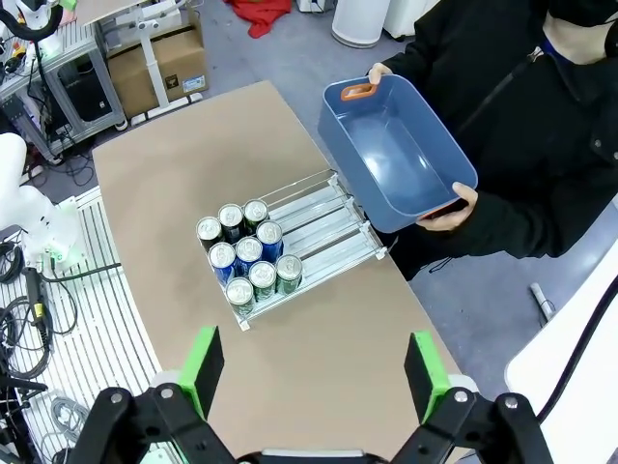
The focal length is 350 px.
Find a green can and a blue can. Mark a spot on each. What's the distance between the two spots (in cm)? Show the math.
Green can: pixel (288, 265), depth: about 65.3 cm
Blue can: pixel (222, 255), depth: about 64.4 cm
Offset across the image: about 12.6 cm
Depth offset = 65.3 - 64.4 = 0.9 cm
Distance = sqrt(offset across the image^2 + depth offset^2) = sqrt(12.6^2 + 0.9^2) = 12.6 cm
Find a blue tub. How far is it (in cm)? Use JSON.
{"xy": [400, 159], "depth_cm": 65.0}
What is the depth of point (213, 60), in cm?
222.9
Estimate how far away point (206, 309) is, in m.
0.741
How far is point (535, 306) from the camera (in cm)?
179.5
